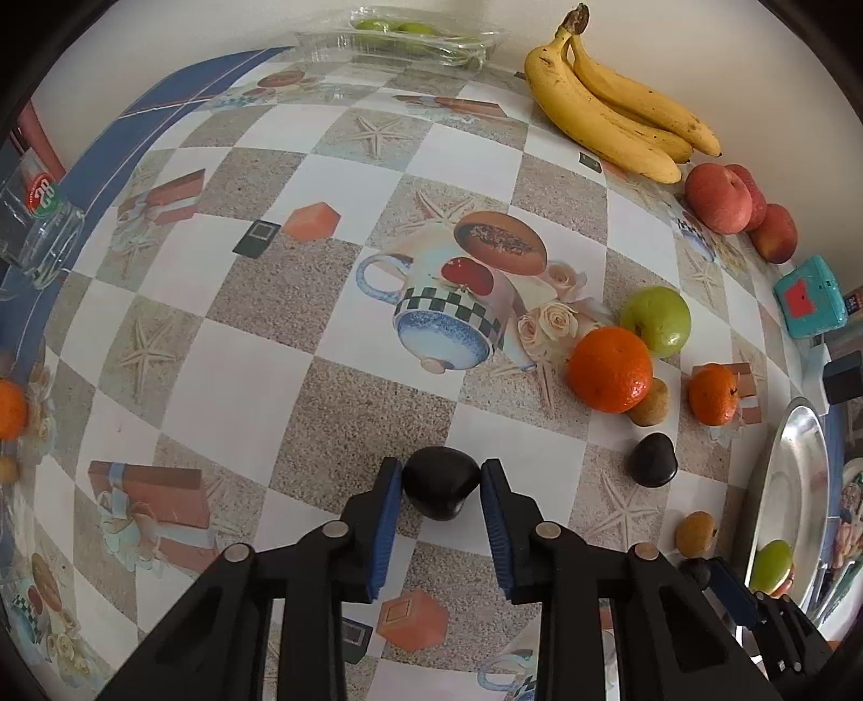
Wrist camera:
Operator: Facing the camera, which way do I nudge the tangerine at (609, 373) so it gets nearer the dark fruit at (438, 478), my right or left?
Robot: right
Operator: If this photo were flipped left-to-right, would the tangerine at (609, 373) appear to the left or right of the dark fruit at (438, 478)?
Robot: left
